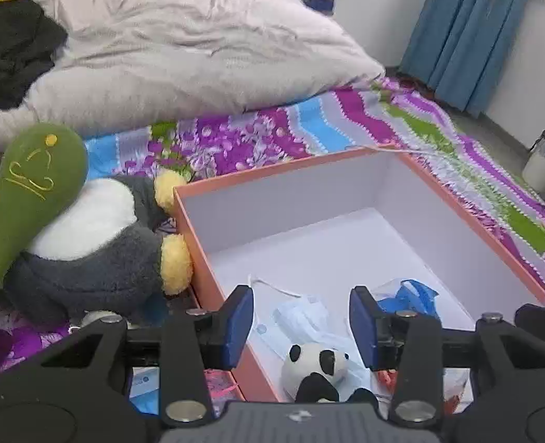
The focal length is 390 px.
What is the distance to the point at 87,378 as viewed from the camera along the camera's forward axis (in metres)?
0.067

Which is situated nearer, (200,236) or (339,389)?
(339,389)

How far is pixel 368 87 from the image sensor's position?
2.766 ft

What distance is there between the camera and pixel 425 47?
83.65 inches

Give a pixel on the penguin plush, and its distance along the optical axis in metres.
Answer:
(95, 247), 0.341 metres

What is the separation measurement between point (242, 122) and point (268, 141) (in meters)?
0.060

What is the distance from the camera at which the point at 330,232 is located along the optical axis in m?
0.535

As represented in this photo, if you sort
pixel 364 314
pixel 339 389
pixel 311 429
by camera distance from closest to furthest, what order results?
pixel 311 429 < pixel 364 314 < pixel 339 389

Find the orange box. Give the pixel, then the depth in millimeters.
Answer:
[407, 185], 503 millimeters

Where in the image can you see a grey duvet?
(199, 44)

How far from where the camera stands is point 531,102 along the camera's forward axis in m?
1.808

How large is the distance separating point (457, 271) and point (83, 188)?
1.494 ft

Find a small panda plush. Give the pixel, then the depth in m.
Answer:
(315, 370), 0.331 m

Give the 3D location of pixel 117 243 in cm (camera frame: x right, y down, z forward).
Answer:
(-14.6, 2.2, 34.7)

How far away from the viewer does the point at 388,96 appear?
85.3cm

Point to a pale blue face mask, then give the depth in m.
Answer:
(298, 320), 0.399 m

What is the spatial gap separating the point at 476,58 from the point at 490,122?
0.433m

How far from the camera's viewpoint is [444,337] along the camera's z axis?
3.73 inches

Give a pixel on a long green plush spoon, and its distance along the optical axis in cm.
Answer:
(27, 211), 32.4 cm

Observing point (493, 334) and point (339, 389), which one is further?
point (339, 389)

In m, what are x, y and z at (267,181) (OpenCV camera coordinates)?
(-0.006, -0.045, 0.445)

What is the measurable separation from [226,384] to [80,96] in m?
0.459

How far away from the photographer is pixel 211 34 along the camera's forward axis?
0.815 m
